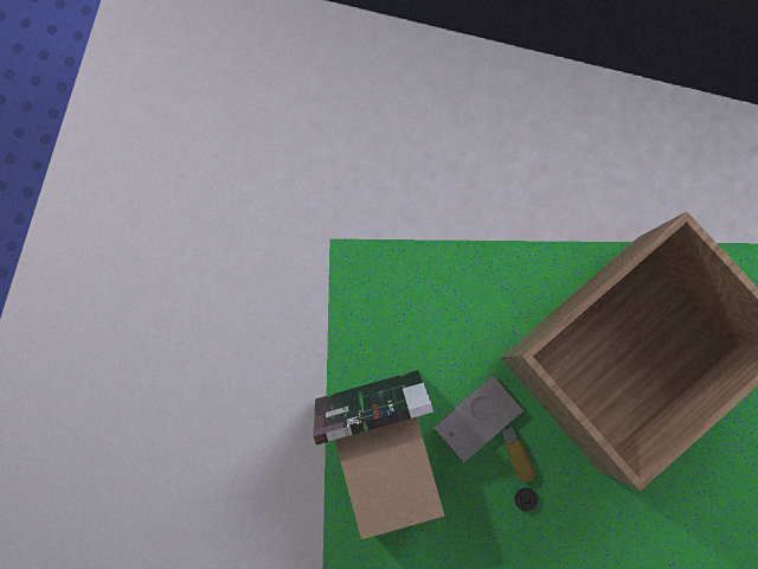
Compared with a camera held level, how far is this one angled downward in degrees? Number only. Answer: 84
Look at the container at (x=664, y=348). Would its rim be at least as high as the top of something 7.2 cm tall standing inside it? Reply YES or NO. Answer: YES
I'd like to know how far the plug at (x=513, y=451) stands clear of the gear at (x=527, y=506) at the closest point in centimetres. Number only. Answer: 0.6
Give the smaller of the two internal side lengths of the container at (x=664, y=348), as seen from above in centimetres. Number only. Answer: 13.7
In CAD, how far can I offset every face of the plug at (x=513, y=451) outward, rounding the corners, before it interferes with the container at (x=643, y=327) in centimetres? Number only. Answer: 3.9
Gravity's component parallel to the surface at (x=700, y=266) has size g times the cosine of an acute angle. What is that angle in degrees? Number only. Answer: 0
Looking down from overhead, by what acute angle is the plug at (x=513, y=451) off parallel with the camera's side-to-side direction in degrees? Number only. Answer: 67
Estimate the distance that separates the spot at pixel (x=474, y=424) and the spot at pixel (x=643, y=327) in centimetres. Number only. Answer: 20.3
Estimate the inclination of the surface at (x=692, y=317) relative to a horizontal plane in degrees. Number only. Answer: 0
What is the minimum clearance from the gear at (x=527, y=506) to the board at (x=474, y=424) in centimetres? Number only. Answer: 5.8
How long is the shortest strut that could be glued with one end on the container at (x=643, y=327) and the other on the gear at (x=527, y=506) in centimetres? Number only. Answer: 6.4
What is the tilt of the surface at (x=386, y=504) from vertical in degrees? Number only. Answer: 90
